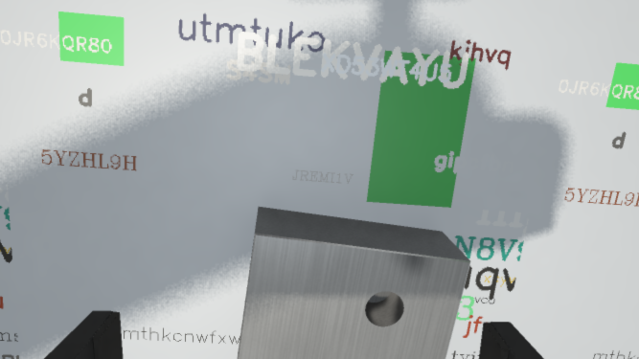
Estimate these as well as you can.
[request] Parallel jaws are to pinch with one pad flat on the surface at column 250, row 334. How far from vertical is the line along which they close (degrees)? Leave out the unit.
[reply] 0
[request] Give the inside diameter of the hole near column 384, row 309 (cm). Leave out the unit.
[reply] 1.4
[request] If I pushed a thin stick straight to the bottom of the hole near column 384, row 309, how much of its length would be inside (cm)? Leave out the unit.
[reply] 1.8
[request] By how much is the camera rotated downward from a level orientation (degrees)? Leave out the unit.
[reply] 76
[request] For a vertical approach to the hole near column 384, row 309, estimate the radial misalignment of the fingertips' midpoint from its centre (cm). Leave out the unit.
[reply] 3.3
